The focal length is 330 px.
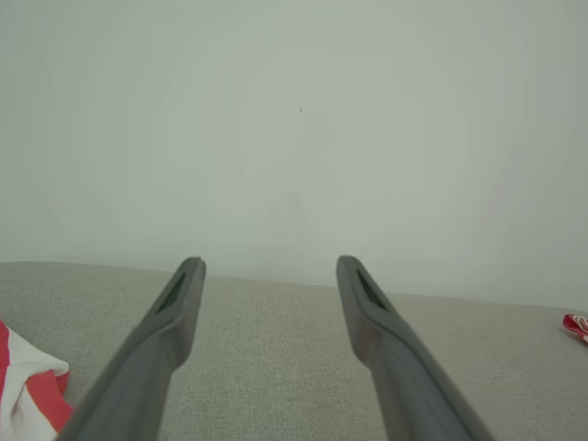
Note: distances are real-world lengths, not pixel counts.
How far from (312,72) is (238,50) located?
12.3 centimetres

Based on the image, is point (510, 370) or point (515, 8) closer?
point (510, 370)

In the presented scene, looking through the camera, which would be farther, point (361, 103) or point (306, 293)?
point (361, 103)

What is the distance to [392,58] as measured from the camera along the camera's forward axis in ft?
1.843

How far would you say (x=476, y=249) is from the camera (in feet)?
2.388

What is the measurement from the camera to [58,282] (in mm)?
361

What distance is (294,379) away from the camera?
0.936 feet

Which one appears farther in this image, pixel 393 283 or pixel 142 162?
pixel 393 283

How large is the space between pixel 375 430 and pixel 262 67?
496mm

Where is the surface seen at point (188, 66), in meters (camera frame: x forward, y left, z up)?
(0.501, 0.164, 0.241)

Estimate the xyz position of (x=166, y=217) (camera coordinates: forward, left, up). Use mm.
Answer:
(572, 226, 5)

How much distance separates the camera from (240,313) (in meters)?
0.365

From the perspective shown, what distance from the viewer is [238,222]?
1.975 ft

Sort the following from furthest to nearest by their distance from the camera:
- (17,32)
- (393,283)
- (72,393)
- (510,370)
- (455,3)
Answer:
(393,283), (455,3), (17,32), (510,370), (72,393)

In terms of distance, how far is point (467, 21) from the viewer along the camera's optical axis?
0.568 meters

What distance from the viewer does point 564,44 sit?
0.614m

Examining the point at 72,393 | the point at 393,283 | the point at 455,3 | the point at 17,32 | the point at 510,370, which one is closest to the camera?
the point at 72,393

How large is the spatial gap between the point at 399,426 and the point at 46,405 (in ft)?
0.666

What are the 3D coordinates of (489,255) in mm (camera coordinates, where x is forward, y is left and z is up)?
(741, -412, -75)

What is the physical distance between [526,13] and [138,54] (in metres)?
0.648

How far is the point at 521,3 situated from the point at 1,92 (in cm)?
85.6

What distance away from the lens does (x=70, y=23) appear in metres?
0.449

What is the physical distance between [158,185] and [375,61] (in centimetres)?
41.9
